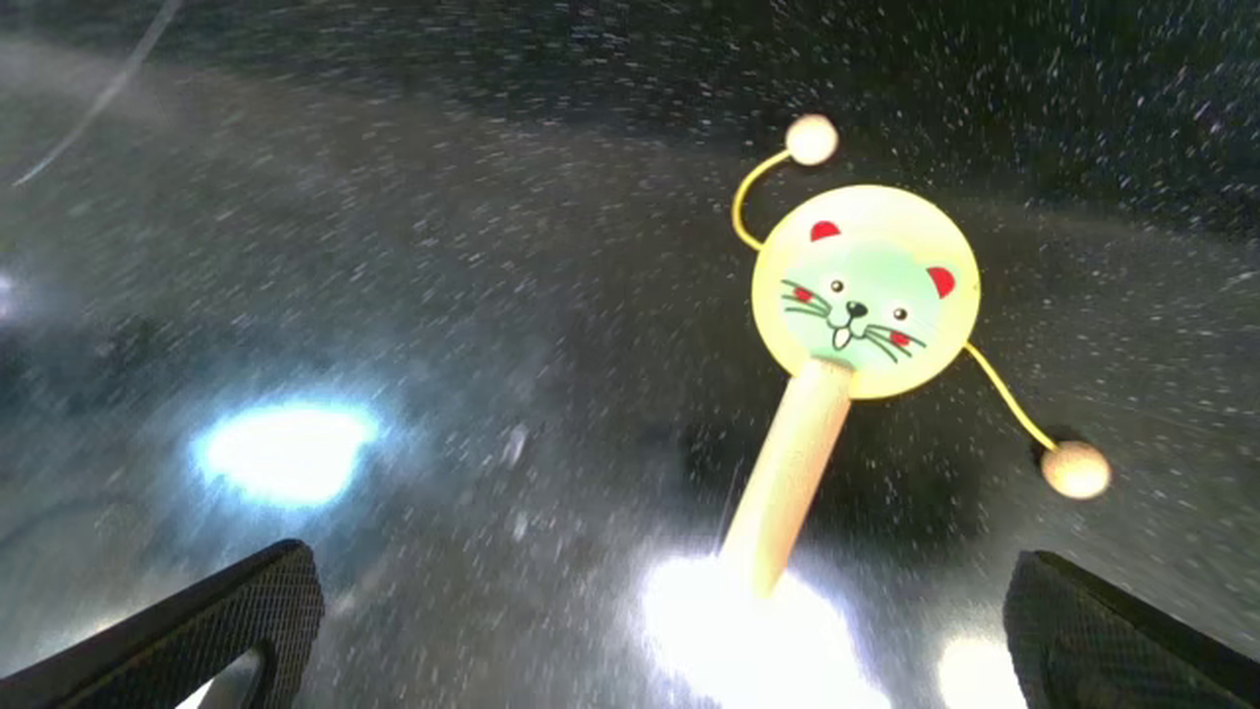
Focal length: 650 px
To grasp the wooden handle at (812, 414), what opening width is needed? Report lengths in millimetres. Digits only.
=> 14
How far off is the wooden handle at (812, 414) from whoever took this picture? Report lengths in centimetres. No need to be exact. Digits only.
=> 15
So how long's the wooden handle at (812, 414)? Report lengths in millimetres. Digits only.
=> 52
